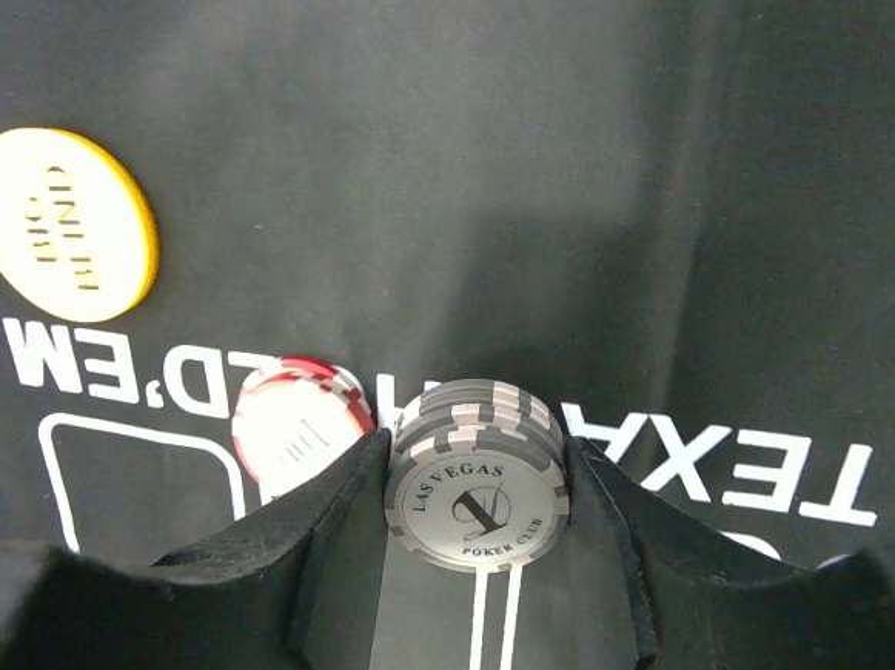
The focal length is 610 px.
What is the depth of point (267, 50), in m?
0.13
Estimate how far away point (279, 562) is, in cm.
6.8
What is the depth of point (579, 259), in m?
0.14
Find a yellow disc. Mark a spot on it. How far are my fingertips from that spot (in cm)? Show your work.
Where the fingertips would meet: at (477, 444), depth ≈ 14.9 cm
Yellow disc: at (77, 222), depth ≈ 15.7 cm
Ahead = object depth - fingertip depth = 15.7 - 14.9 = 0.8 cm
Right of the fingertips ≈ -10.5 cm
Down from the fingertips ≈ -5.7 cm
Straight-line distance = sqrt(ahead^2 + right^2 + down^2) = sqrt(0.8^2 + (-10.5)^2 + (-5.7)^2) = 12.0 cm
